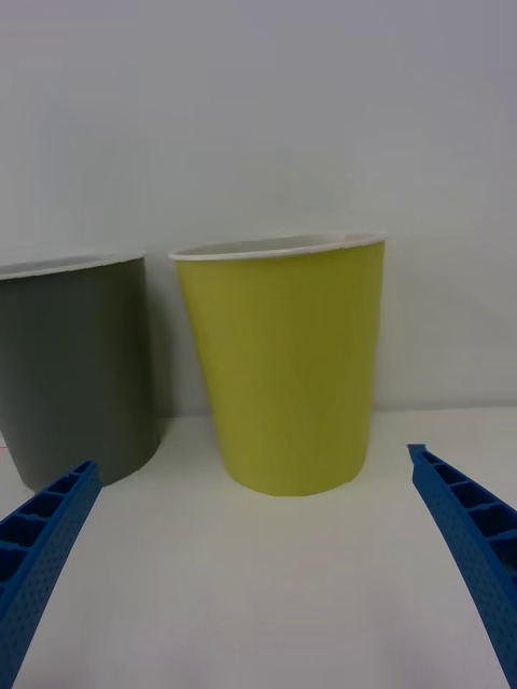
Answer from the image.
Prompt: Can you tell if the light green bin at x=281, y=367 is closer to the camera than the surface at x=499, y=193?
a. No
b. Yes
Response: b. Yes

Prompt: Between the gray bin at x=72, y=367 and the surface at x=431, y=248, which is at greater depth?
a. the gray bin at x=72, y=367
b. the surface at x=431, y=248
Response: b. the surface at x=431, y=248

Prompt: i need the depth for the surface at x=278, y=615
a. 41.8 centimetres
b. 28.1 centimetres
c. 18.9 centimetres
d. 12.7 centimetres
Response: b. 28.1 centimetres

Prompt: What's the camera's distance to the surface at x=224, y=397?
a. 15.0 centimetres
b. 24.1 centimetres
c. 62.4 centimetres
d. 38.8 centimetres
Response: d. 38.8 centimetres

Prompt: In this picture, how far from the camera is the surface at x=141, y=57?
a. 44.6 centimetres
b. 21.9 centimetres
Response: a. 44.6 centimetres

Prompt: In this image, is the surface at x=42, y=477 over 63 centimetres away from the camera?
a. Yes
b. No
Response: b. No

